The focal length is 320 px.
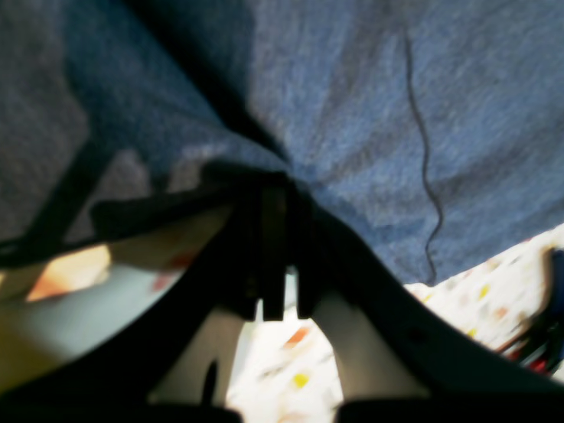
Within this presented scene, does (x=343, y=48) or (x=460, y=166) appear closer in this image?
(x=343, y=48)

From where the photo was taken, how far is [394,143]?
12.5 centimetres

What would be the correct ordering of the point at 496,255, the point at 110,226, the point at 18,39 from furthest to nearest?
the point at 496,255, the point at 110,226, the point at 18,39

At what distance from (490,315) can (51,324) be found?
0.271 meters

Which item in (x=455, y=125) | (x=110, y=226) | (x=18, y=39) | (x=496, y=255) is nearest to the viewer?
(x=18, y=39)

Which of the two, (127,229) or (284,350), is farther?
(284,350)

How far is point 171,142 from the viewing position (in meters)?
0.087

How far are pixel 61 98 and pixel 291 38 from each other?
0.206 ft

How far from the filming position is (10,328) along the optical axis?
3.85 inches

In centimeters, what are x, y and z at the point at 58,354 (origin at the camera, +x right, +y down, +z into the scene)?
(-7.4, 4.8, 10.8)

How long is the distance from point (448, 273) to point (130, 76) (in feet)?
0.622

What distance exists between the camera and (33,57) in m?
0.070

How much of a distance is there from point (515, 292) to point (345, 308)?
24.3 centimetres

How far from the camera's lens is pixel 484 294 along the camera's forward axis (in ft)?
0.732

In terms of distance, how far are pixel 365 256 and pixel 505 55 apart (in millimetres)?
125

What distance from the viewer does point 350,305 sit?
67 mm

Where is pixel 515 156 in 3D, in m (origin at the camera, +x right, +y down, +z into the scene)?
(0.124, -0.029, 0.169)

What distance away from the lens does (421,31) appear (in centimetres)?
11.5

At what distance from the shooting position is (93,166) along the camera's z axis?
0.271 ft

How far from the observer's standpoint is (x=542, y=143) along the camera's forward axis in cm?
17.7

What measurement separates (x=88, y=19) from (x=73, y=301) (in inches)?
3.18

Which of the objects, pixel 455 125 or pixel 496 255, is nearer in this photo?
pixel 455 125

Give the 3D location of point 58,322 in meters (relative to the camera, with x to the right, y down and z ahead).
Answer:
(-0.071, 0.035, 0.103)
